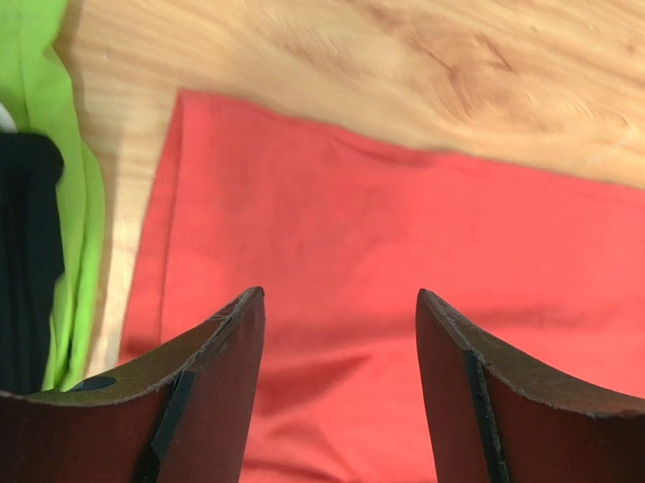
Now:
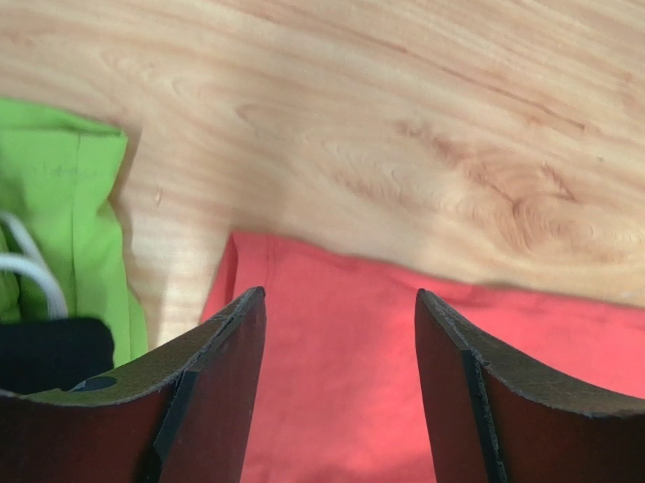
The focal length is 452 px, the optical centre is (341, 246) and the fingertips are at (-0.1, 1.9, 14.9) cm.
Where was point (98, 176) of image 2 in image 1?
[42, 20]
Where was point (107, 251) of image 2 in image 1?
[57, 93]
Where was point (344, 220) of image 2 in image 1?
[286, 82]
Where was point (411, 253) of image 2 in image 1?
[353, 116]
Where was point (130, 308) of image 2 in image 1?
[84, 153]
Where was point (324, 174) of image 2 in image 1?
[264, 37]
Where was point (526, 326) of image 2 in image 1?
[472, 192]
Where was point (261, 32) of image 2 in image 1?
out of view
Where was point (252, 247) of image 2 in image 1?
[199, 106]
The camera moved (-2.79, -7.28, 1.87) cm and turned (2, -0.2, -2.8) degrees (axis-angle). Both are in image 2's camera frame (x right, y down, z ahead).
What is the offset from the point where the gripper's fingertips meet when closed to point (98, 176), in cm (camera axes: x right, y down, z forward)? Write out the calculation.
Match in image 1: (42, 20)
Lens distortion: small
Without the rotation = (42, 20) rotated by (-2, 0.2, 2.8) degrees = (60, 26)
Parallax in y = 26 − 176 = -150 px
Pixels from centre = 26 − 246 = -220 px
Depth = (focal length × move down − pixels from centre × move ahead) ÷ parallax = (452 × (-7.28) − (-220) × 1.87) ÷ (-150) = (-3290.56 − (-411.4)) ÷ (-150) = -2879.16 ÷ (-150) = 19.2 cm
Right of the camera ≈ -10.5 cm
Down from the camera ≈ -3.0 cm
From the fingertips = (right, down, depth) − fingertips = (-10.5, -3.0, 19.2) − (-0.1, 1.9, 14.9) = (-10.4, -4.9, 4.3) cm
Between the fingers? no
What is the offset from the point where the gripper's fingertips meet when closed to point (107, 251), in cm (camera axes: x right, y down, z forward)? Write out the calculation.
Match in image 1: (57, 93)
Lens distortion: small
Without the rotation = (57, 93) rotated by (-2, 0.2, 2.8) degrees = (70, 97)
Parallax in y = 97 − 251 = -154 px
Pixels from centre = 97 − 246 = -149 px
Depth = (focal length × move down − pixels from centre × move ahead) ÷ parallax = (452 × (-7.28) − (-149) × 1.87) ÷ (-154) = (-3290.56 − (-278.63)) ÷ (-154) = -3011.93 ÷ (-154) = 19.6 cm
Right of the camera = (x − centre x) × depth ÷ focal length = (107 − 341) × 19.6 ÷ 452 = -10.1 cm
Down from the camera = (y − centre y) × depth ÷ focal length = (251 − 246) × 19.6 ÷ 452 = 0.2 cm
From the fingertips = (right, down, depth) − fingertips = (-10.1, 0.2, 19.6) − (-0.1, 1.9, 14.9) = (-10.0, -1.7, 4.7) cm
Between the fingers? no
